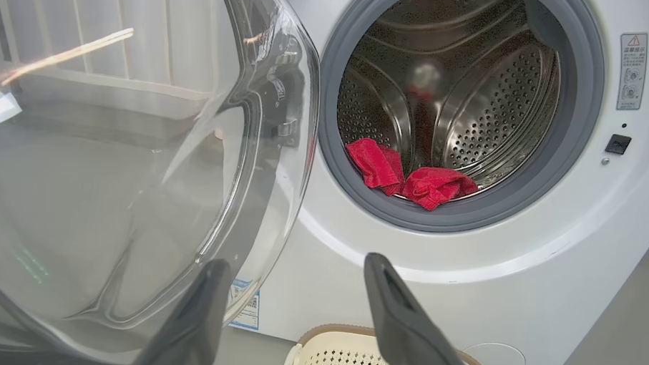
the red garment at pixel (436, 184) aperture needed: 0.087m.
